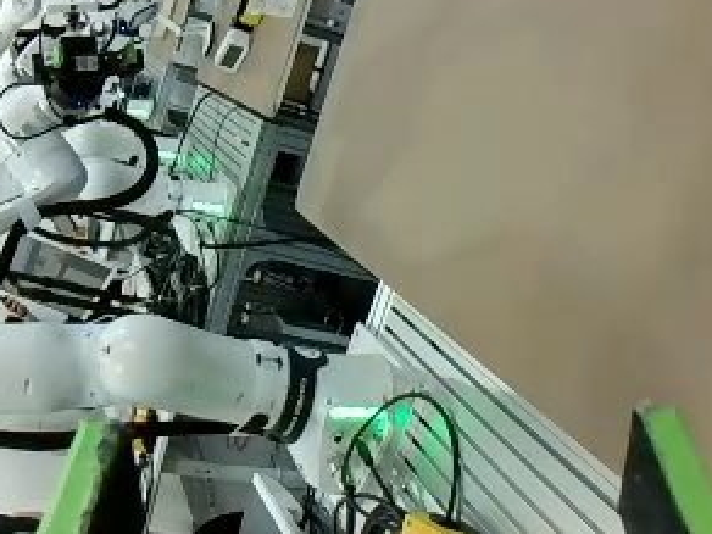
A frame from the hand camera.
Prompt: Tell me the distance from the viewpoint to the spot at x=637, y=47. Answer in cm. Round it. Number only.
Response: 63

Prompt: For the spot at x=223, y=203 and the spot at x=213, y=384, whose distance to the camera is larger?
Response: spot at x=223, y=203

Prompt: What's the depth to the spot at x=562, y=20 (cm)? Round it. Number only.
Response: 73

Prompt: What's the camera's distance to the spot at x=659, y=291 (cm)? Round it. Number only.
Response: 56

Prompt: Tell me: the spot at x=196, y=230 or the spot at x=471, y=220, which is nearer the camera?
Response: spot at x=471, y=220

